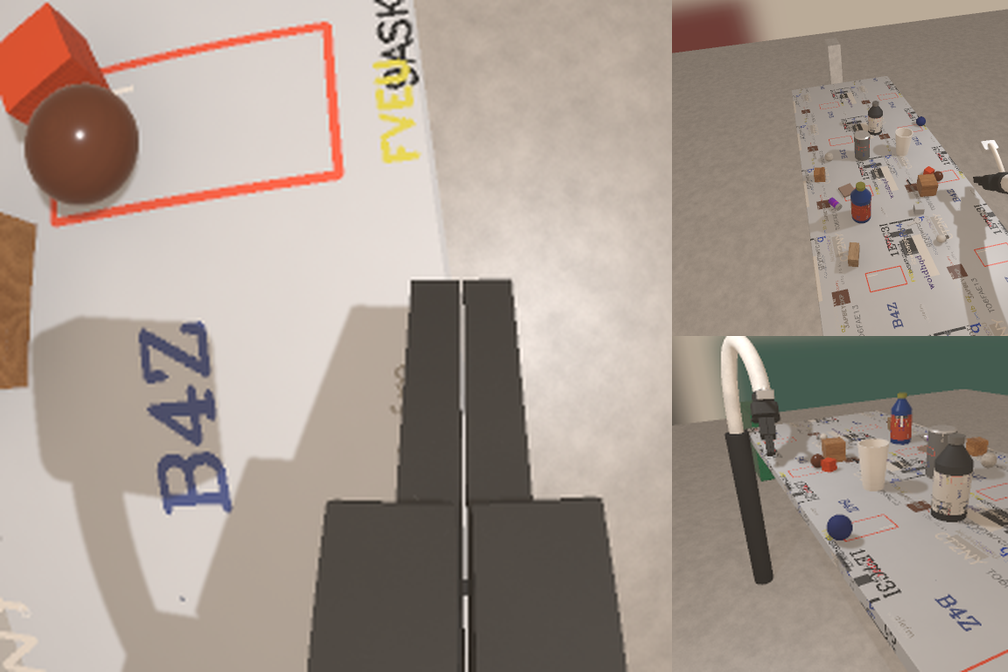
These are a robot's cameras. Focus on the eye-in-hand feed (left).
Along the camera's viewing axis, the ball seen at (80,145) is 166 mm out.
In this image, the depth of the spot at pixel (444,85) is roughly 862 mm.
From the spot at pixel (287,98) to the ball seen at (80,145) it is 71 mm.
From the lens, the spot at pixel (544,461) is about 832 mm away.
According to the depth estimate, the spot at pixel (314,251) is 190 mm from the camera.
